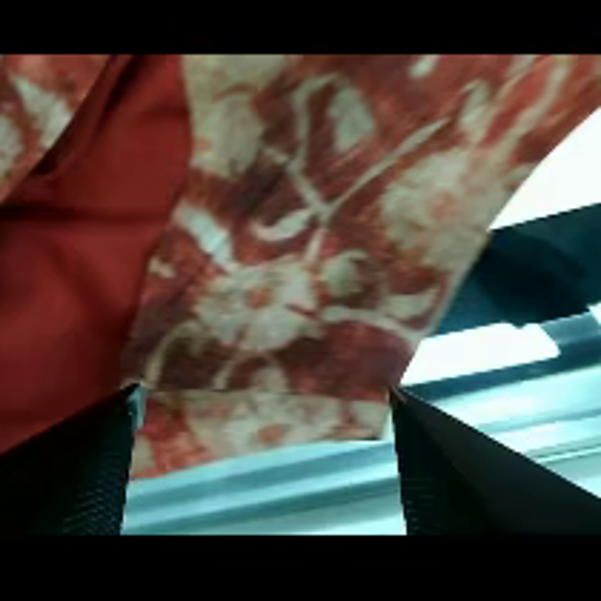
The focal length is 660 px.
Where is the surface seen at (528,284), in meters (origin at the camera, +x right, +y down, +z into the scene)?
(0.094, -0.006, 0.280)

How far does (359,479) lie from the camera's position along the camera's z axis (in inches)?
12.53

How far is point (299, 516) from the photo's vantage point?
329 millimetres

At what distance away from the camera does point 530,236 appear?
10.76 inches

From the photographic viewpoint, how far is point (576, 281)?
0.278 metres

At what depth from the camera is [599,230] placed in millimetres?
271

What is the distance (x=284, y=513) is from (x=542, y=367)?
14.2 cm

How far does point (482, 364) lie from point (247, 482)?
12.7 cm

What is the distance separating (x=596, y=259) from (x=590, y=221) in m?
0.016

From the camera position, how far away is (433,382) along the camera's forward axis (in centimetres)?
29.8

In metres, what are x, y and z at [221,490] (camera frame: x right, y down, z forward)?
(-0.040, 0.097, 0.328)

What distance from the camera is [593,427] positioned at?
0.300 metres

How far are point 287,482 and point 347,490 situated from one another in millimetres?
30

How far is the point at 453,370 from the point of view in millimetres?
295

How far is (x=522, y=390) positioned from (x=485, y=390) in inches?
0.63

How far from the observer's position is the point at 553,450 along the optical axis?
30.5 cm

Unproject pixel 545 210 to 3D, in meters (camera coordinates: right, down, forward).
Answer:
(0.097, -0.036, 0.269)
